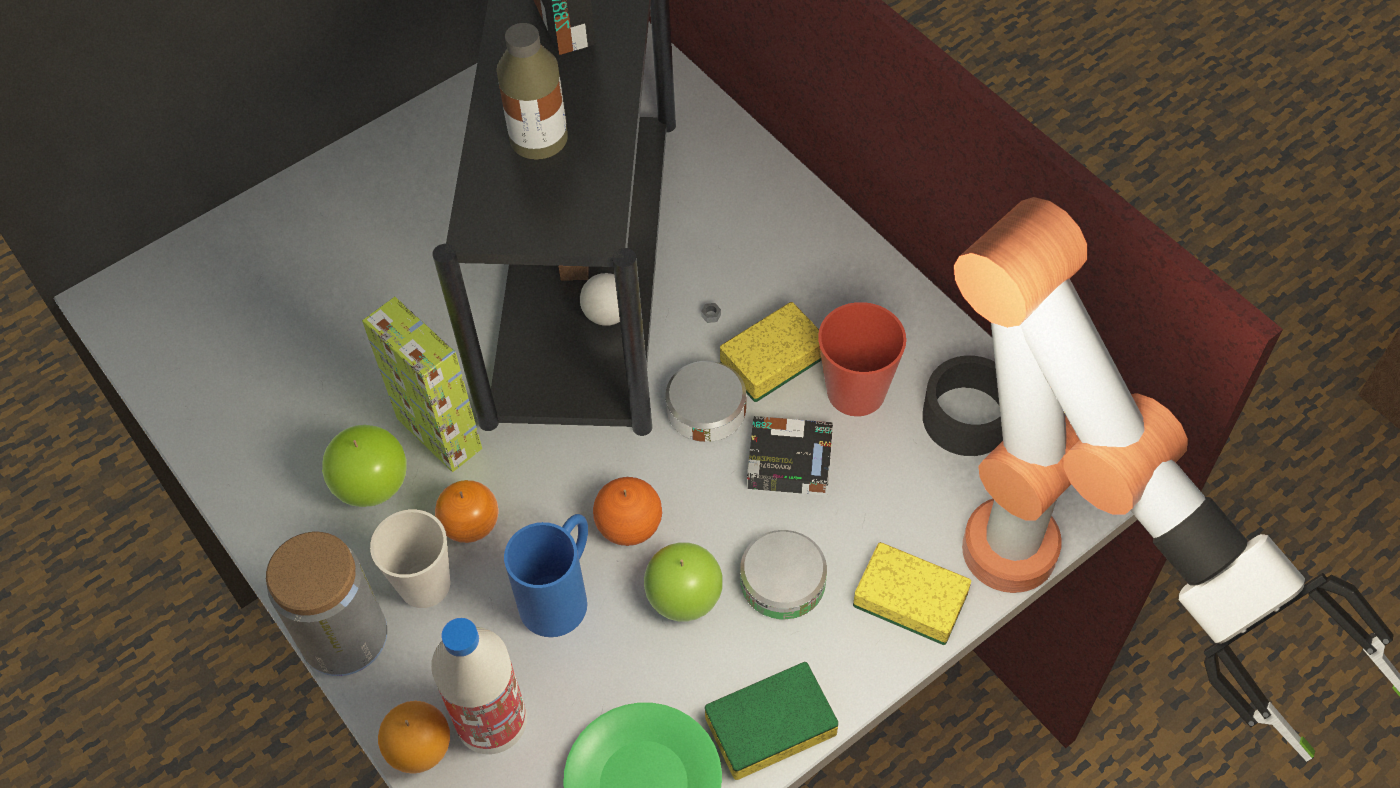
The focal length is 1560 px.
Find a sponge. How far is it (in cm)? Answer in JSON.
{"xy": [773, 351], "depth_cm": 166.3}
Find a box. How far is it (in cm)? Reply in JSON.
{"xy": [789, 455], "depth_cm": 160.4}
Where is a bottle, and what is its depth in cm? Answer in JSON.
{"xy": [531, 94], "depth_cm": 140.3}
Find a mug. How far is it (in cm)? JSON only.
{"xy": [546, 564], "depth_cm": 154.0}
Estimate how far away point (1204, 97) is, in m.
2.99
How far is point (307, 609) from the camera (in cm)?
138.8
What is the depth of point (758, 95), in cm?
196.4
